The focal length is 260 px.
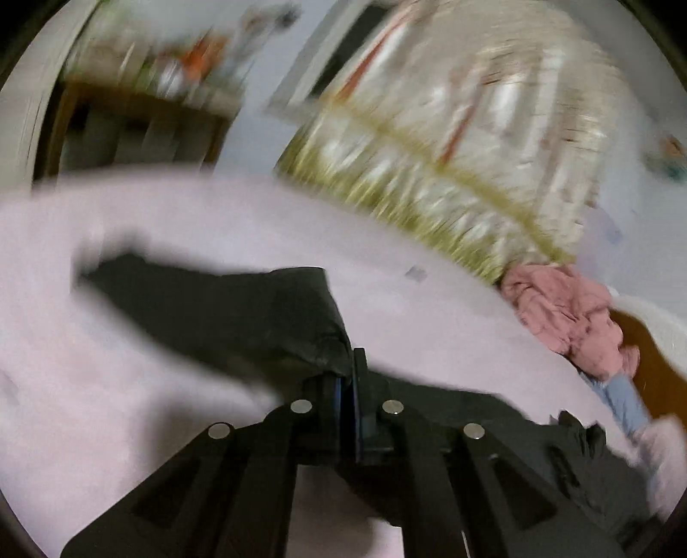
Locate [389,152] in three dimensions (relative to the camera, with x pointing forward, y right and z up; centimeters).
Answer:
(103.3, 20.6, 58.8)

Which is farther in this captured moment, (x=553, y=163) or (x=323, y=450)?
(x=553, y=163)

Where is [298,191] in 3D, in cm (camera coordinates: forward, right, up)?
(85.7, -14.8, 32.9)

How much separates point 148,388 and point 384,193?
116.7 cm

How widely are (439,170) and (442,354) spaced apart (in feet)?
3.347

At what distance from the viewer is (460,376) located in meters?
0.303

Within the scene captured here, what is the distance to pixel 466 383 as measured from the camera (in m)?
0.295

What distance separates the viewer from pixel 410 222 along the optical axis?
117.0 cm

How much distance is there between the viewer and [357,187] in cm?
110.0

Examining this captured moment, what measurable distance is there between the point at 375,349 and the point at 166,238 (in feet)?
0.853

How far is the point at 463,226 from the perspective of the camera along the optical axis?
112.5cm

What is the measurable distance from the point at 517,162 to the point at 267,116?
1233 mm

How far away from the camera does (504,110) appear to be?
2.861ft

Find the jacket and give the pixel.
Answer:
(241,318)

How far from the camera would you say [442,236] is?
1.168 m

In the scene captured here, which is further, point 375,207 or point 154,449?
point 375,207

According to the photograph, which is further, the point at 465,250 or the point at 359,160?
the point at 465,250

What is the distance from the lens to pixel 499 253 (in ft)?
3.562
